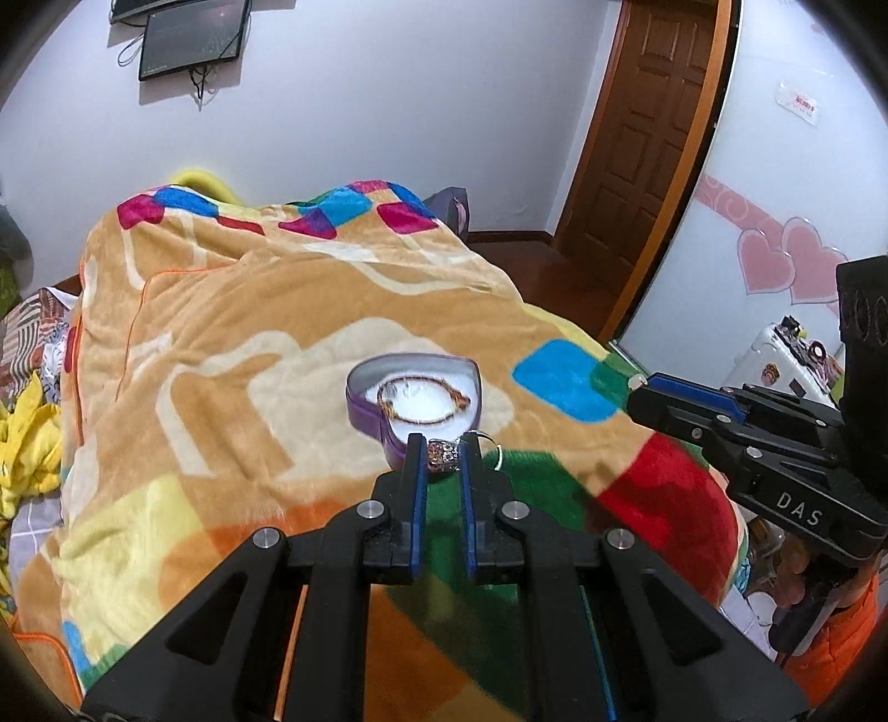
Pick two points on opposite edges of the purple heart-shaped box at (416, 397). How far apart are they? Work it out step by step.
Physical size ≈ 10.3 cm
Endpoints: (355, 428), (478, 367)
Size in pixels = √((478 - 355)² + (428 - 367)²) = 137 px
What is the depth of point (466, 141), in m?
1.45
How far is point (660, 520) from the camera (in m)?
0.20
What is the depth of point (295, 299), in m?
0.30
